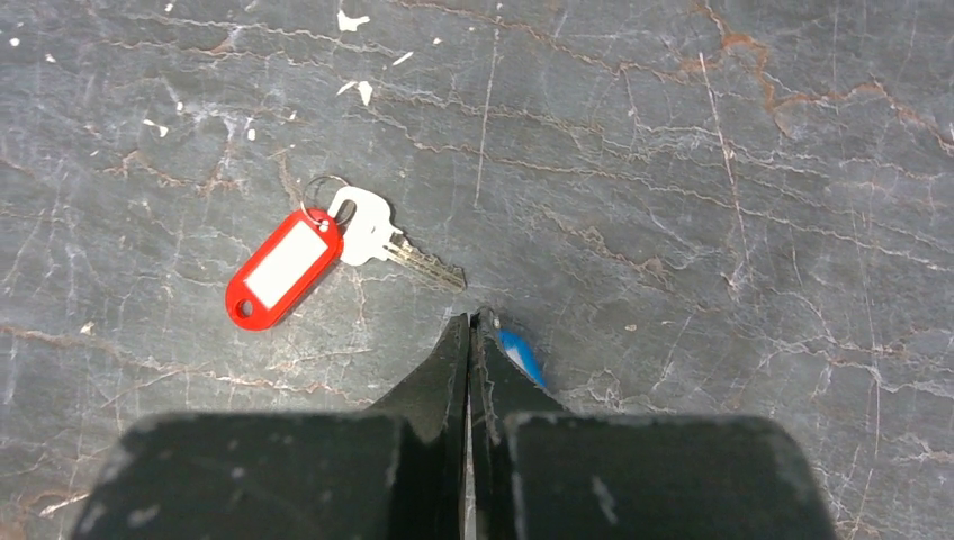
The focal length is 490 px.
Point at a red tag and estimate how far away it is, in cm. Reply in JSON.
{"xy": [272, 280], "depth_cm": 16.4}
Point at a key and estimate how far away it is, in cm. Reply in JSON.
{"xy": [376, 241], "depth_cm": 16.5}
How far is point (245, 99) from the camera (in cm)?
16.8
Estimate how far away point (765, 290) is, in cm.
16.6
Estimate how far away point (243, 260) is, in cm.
16.8
